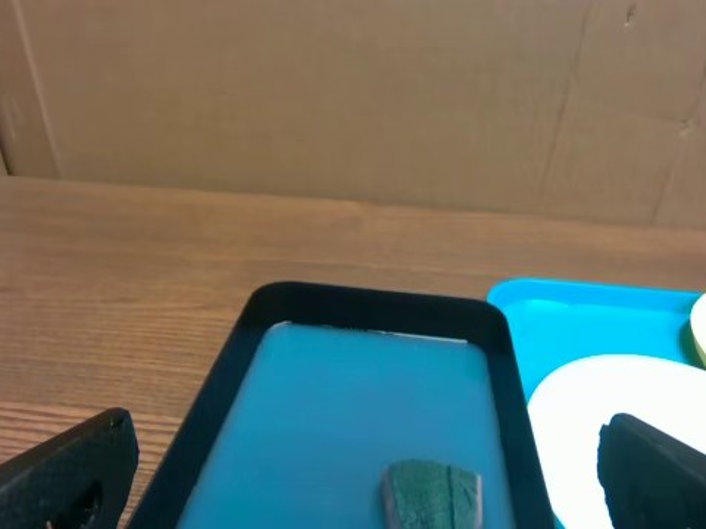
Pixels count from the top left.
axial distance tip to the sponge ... 9.0 cm.
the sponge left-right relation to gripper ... Right.
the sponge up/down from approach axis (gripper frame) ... Down: 12.9 cm.
